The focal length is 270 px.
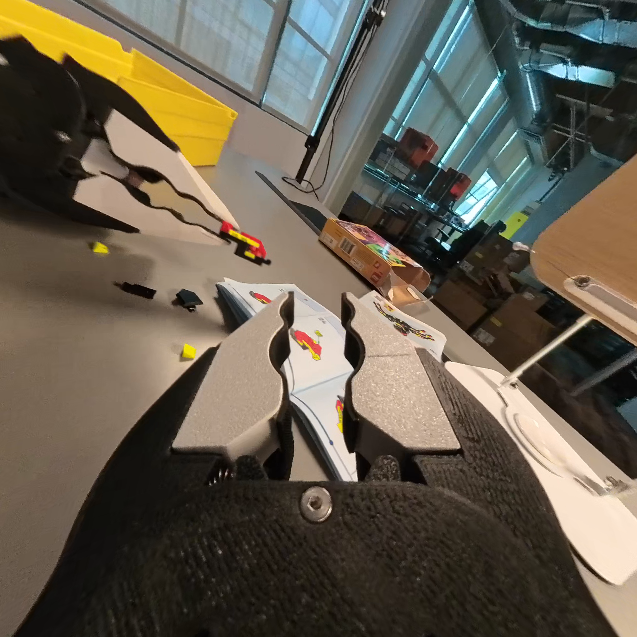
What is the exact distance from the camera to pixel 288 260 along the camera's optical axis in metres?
0.380

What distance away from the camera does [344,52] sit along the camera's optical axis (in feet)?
9.273

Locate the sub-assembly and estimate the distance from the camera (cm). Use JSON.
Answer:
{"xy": [246, 243], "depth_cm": 21.6}

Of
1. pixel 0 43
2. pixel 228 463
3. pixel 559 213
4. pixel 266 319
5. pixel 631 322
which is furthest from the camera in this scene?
pixel 559 213

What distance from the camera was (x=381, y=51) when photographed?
9.086ft

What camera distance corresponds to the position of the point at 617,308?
0.253m

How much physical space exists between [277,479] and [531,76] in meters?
5.734

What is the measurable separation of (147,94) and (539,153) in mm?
6685

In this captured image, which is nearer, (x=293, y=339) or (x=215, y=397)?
(x=215, y=397)

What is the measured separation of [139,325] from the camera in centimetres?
18.8

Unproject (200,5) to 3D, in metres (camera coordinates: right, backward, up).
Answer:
(-0.911, -2.058, 2.408)

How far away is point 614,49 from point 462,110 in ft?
6.298

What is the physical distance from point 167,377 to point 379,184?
4.622 metres

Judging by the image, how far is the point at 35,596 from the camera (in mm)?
91

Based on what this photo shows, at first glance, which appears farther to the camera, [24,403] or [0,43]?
[0,43]

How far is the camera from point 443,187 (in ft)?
14.616

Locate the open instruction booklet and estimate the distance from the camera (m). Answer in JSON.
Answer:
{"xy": [310, 344], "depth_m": 0.227}

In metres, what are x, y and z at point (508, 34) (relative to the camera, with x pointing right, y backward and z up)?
(2.360, -3.314, 3.524)

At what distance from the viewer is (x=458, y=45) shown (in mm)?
3503

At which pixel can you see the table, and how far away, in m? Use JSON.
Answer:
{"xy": [69, 379], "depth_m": 0.143}
